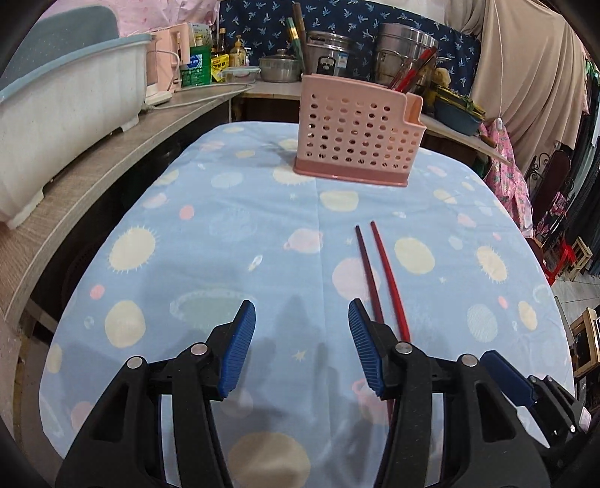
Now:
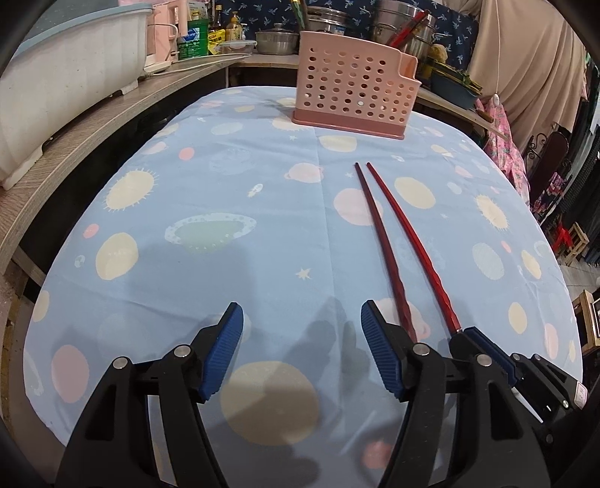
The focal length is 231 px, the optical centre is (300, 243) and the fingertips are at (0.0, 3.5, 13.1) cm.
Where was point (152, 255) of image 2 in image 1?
[158, 327]
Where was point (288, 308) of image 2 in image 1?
[284, 386]
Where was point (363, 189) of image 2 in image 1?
[362, 257]
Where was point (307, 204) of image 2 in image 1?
[305, 280]
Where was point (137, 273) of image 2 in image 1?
[145, 344]
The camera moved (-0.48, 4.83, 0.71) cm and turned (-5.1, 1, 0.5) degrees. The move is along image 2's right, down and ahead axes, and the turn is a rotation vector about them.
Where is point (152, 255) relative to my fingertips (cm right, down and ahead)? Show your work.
Same point in image 1: (158, 327)
Lens distortion: too large to triangulate
Depth by eye ≈ 15.1 cm
Right of the camera ≈ -11.4 cm
Down from the camera ≈ 1.0 cm
Offset = (right, down, depth) - fingertips = (-11.4, 1.0, 15.1) - (0.0, 3.5, 13.1) = (-11.4, -2.5, 2.0) cm
Between the fingers? no
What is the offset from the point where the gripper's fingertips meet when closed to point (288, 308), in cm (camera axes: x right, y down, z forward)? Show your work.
Same point in image 1: (284, 386)
Lens distortion: too large to triangulate
Depth by eye ≈ 14.1 cm
Right of the camera = (x - centre x) × depth / focal length = (288 - 300) × 14.1 / 231 = -0.7 cm
Down from the camera = (y - centre y) × depth / focal length = (308 - 243) × 14.1 / 231 = 4.0 cm
Offset = (right, down, depth) - fingertips = (-0.7, 4.0, 14.1) - (0.0, 3.5, 13.1) = (-0.7, 0.5, 1.0) cm
Between the fingers? maybe
